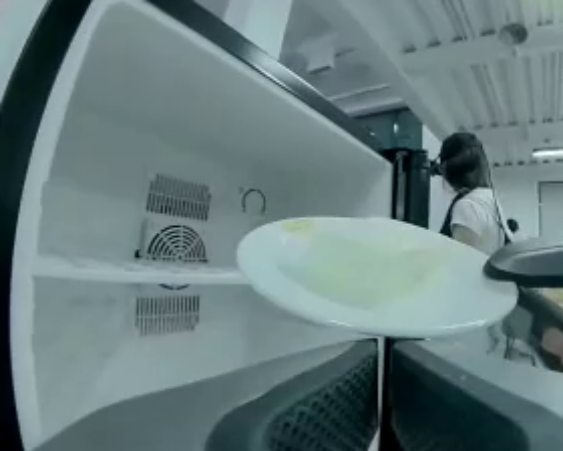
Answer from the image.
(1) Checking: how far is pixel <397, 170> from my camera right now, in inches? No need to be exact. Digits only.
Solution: 19
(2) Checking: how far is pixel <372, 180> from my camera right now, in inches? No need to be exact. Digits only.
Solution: 19
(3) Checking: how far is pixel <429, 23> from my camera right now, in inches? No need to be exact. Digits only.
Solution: 96
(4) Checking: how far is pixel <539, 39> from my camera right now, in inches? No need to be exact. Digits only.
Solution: 76
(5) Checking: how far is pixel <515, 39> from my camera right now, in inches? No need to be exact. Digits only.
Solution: 67
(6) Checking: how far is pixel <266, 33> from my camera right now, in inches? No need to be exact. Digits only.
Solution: 62
